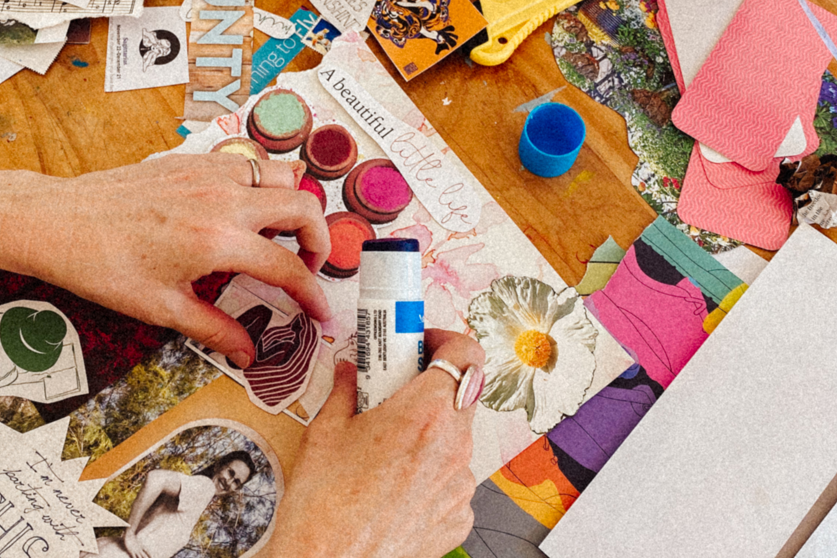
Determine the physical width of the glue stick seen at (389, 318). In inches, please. 1
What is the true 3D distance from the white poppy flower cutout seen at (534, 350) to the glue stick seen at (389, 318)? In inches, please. 4
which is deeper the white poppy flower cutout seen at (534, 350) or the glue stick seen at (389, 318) white poppy flower cutout
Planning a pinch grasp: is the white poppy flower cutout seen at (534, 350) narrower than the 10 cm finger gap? Yes
